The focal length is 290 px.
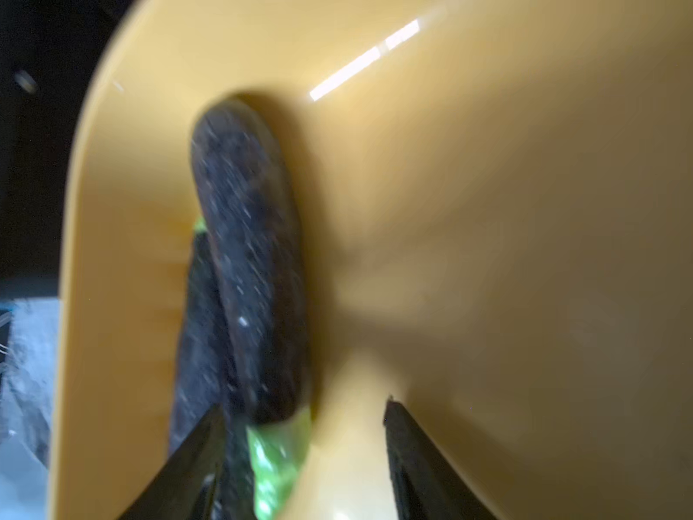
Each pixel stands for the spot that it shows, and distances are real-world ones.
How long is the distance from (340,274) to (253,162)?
2.10 inches

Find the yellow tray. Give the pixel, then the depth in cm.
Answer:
[535, 203], 9.4 cm

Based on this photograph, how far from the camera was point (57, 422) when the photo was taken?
0.304ft

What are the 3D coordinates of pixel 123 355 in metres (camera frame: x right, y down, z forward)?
(-0.094, 0.038, 0.111)

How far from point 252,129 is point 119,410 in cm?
11.6

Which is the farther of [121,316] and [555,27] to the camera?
[121,316]

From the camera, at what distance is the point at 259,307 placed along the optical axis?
0.317ft

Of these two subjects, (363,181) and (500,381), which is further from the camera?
(363,181)

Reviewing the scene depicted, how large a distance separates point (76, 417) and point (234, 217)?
0.300 feet

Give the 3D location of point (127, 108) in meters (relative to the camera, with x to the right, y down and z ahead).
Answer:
(-0.090, -0.058, 0.107)

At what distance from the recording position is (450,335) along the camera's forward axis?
0.103 metres

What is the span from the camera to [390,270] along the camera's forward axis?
0.113m

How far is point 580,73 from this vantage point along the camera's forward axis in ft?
0.281

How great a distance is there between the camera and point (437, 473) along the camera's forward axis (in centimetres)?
6.9

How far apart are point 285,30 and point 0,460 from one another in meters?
0.568

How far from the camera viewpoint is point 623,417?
8.4cm

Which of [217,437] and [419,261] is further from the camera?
[419,261]

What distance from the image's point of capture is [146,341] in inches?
4.69
